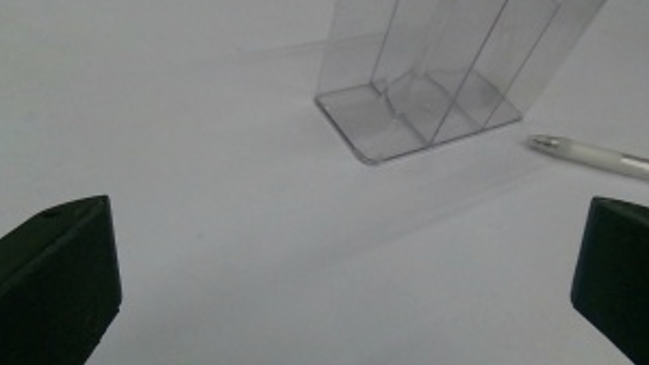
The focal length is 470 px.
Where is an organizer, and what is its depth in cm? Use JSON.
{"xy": [456, 46], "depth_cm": 20.0}
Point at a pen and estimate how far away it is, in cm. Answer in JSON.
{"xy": [645, 166], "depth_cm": 27.6}
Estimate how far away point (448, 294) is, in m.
0.203
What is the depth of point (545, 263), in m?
0.224
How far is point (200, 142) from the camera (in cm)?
23.2
